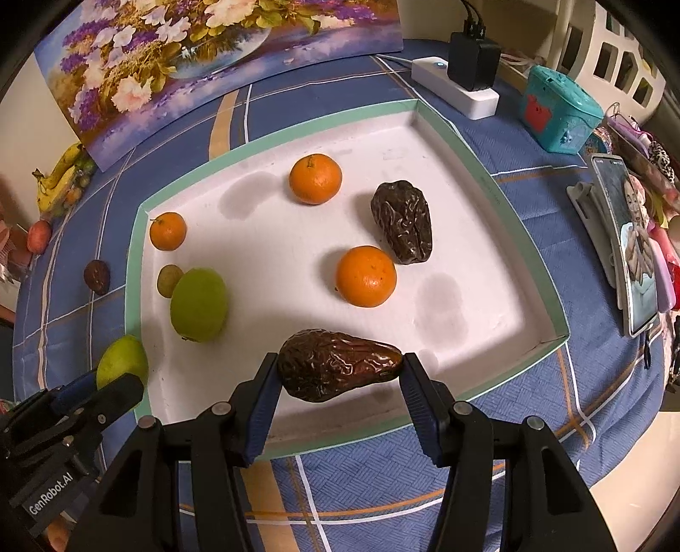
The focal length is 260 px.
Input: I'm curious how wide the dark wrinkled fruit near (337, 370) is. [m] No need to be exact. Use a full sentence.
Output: A gripper closing on the dark wrinkled fruit near (337, 370) needs an opening of about 0.03 metres.
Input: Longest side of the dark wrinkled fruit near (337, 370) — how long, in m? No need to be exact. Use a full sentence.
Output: Physically, the dark wrinkled fruit near (337, 370) is about 0.05 metres in length.
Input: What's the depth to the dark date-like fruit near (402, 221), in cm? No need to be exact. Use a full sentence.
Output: Relative to the camera, the dark date-like fruit near (402, 221) sits at a depth of 15 centimetres.
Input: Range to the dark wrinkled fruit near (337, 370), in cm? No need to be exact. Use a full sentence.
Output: The dark wrinkled fruit near (337, 370) sits 10 centimetres from the camera.
